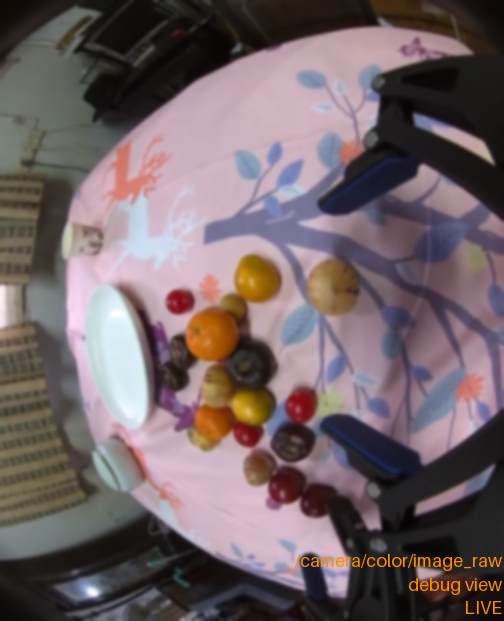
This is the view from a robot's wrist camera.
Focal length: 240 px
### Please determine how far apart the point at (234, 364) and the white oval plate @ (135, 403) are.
266 mm

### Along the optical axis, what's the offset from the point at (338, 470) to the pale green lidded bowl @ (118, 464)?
186 mm

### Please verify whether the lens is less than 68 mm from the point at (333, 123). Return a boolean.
false

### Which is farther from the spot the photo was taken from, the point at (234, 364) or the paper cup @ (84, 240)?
the paper cup @ (84, 240)

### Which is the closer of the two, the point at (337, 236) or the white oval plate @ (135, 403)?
the point at (337, 236)

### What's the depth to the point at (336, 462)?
193 mm

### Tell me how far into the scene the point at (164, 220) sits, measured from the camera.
290 mm

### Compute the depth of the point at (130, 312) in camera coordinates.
298 mm

